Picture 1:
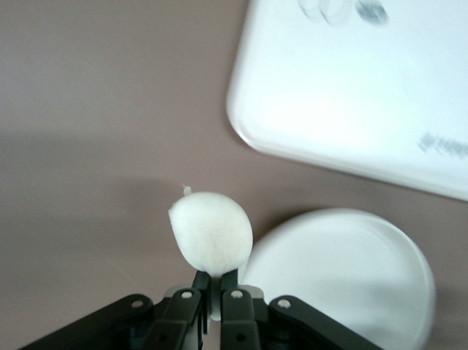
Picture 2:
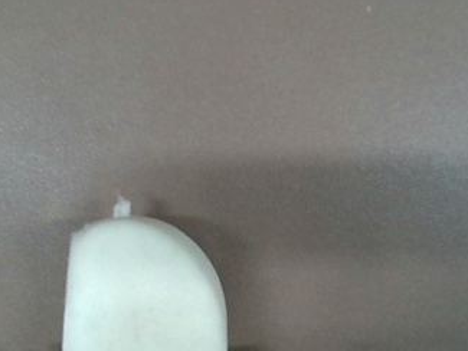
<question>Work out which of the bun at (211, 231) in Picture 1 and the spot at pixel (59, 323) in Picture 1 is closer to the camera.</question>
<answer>The bun at (211, 231) in Picture 1, I think.</answer>
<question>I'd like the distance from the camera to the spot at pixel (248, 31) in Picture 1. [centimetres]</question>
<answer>Depth: 23.2 cm.</answer>
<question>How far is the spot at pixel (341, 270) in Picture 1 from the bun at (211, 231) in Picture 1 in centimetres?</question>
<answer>Approximately 19.2 cm.</answer>
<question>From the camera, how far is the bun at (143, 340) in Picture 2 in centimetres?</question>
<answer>Its depth is about 13.7 cm.</answer>
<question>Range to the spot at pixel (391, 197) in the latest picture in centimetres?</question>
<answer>About 17.5 cm.</answer>
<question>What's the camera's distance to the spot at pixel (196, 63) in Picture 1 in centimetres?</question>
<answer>The camera is 23.6 cm from the spot at pixel (196, 63) in Picture 1.</answer>
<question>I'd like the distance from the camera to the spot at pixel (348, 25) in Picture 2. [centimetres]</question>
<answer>17.5 cm from the camera.</answer>
